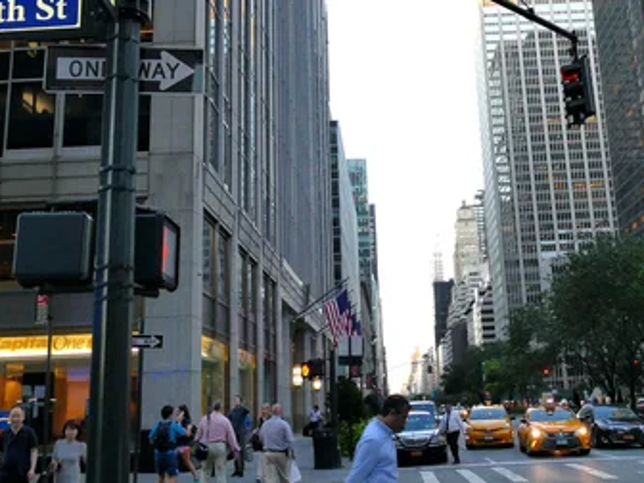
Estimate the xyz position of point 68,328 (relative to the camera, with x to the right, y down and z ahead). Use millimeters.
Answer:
(-7556, 2576, 25156)

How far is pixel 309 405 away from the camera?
60.9 meters

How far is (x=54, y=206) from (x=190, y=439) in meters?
13.6

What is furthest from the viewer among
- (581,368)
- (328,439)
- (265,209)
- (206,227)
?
(581,368)

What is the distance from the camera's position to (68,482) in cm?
1197

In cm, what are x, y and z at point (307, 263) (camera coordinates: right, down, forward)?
(-102, 163, 6132)

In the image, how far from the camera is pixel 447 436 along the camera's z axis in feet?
77.4

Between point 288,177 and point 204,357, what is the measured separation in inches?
988

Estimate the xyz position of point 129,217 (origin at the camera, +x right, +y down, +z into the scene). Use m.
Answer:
(-1.21, -0.16, 5.23)

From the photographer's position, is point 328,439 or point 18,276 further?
point 328,439

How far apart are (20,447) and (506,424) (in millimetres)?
21568

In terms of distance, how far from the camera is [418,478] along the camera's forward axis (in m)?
19.1

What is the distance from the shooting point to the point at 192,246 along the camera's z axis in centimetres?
2520

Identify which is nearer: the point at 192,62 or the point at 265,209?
the point at 192,62

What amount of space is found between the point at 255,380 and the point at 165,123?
51.1 feet

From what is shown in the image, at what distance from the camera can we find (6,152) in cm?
2635

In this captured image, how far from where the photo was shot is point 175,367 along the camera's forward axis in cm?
2418

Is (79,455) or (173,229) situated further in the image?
(79,455)

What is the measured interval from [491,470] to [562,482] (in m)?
4.09

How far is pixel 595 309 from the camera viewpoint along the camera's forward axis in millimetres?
44265

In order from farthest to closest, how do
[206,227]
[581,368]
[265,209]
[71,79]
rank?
[581,368] > [265,209] > [206,227] > [71,79]

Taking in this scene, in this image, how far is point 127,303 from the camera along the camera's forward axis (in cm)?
511

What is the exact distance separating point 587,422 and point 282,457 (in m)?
17.9
